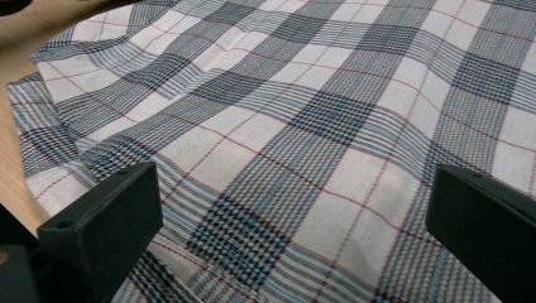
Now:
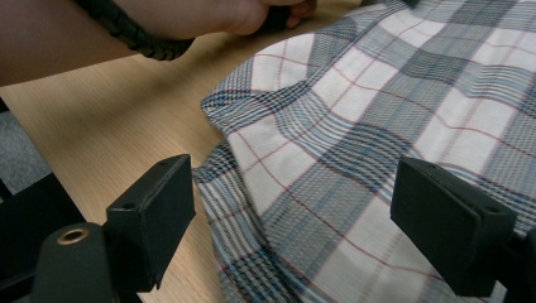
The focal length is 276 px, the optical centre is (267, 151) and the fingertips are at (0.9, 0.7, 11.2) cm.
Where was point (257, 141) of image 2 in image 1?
[66, 67]
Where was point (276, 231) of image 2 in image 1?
[69, 113]
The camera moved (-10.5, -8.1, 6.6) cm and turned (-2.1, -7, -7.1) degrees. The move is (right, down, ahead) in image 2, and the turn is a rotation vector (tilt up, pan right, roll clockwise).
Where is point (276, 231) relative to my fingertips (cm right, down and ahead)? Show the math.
Match in image 1: (69, 113)
Lens distortion: small
Without the rotation = (69, 113) rotated by (2.1, 7, 7.1) degrees = (121, 85)
Parallax in x = 121 - 276 = -155 px
Pixels from centre = 121 - 267 = -146 px
Depth = (focal length * move right - pixels from centre * move ahead) / parallax = (276 * (-10.5) - (-146) * 6.6) / (-155) = (-2898 - (-963.6)) / (-155) = -1934.4 / (-155) = 12.5 cm
Right of the camera = (x - centre x) * depth / focal length = (276 - 267) * 12.5 / 276 = 0.4 cm
Down from the camera = (y - centre y) * depth / focal length = (231 - 151) * 12.5 / 276 = 3.6 cm
Offset = (right, down, depth) - fingertips = (0.4, 3.6, 12.5) - (0.9, 0.7, 11.2) = (-0.5, 2.9, 1.3) cm
Between the fingers? no
